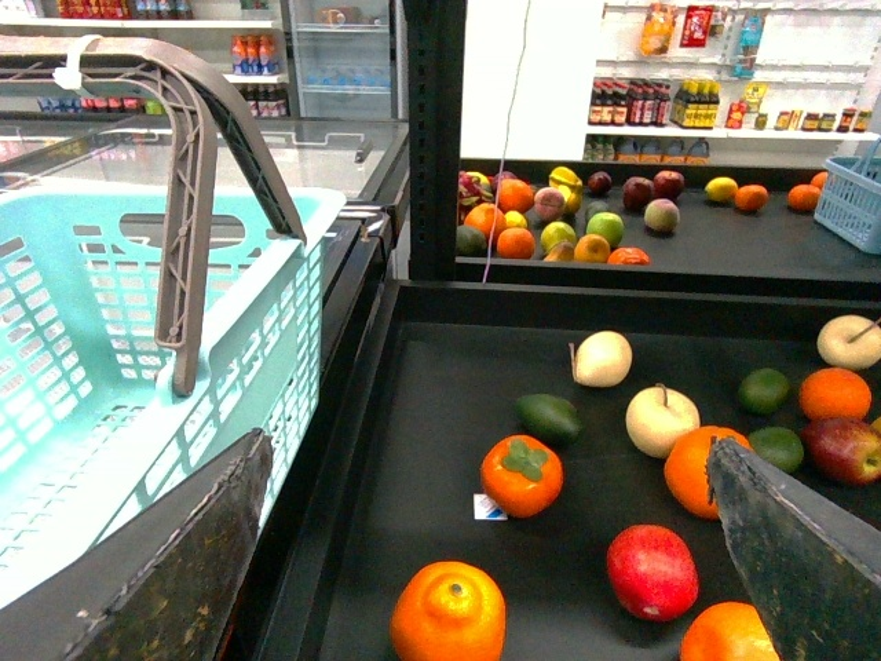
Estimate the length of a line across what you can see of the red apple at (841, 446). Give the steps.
Physical size ≈ 7.5 cm
Edge pixels: (841, 417), (841, 482)
Size in the image = 482 − 417 = 65 px
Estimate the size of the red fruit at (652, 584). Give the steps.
Physical size ≈ 8.0 cm
Edge pixels: (652, 525), (652, 620)
Size in the image = 620 − 525 = 95 px
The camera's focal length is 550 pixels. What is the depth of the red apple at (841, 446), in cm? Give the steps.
Depth = focal length × physical size ÷ size in the image = 550 × 7.5 ÷ 65 = 63.5 cm
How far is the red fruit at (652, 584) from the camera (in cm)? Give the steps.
Depth = focal length × physical size ÷ size in the image = 550 × 8.0 ÷ 95 = 46.3 cm
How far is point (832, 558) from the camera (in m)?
0.07
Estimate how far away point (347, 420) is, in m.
0.62
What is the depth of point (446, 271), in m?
0.96
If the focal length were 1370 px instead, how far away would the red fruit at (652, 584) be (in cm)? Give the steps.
Depth = focal length × physical size ÷ size in the image = 1370 × 8.0 ÷ 95 = 115.4 cm
